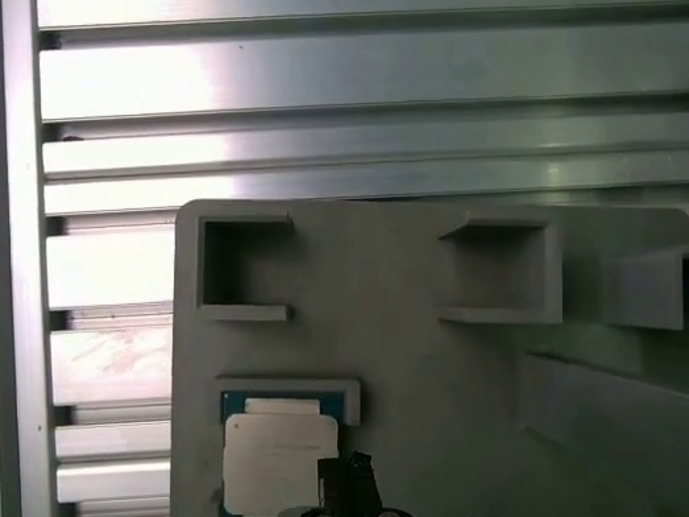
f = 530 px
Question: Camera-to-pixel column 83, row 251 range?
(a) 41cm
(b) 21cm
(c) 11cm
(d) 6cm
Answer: (b) 21cm

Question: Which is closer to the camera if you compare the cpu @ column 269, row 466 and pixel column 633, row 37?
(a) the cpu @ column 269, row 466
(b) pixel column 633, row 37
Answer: (a) the cpu @ column 269, row 466

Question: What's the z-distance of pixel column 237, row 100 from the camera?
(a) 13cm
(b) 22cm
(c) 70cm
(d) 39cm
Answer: (b) 22cm

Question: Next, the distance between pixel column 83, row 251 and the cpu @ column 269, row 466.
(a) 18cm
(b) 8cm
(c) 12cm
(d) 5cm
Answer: (c) 12cm

